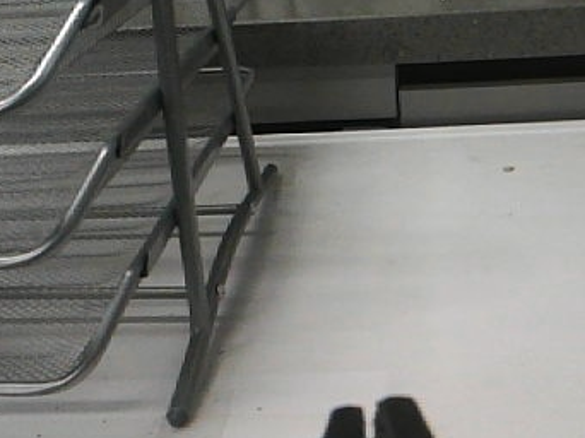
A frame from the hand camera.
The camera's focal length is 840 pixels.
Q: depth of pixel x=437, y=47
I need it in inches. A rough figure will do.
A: about 25 in
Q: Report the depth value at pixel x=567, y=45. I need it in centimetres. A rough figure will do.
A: about 63 cm
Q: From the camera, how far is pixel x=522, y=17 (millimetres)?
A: about 620 mm
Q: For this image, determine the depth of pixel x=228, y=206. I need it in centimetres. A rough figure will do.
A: about 55 cm
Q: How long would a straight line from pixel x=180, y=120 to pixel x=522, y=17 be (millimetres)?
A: about 323 mm
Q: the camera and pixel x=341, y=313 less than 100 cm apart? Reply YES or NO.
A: YES
